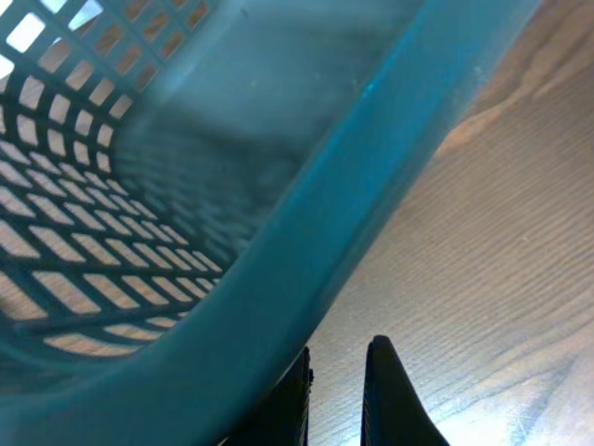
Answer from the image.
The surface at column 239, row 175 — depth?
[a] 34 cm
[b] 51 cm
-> a
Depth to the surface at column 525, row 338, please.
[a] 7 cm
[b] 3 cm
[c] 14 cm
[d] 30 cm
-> d
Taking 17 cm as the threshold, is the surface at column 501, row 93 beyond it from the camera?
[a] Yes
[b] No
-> a
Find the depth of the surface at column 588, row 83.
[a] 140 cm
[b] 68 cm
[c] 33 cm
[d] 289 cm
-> c
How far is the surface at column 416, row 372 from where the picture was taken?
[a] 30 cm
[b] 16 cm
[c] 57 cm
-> a
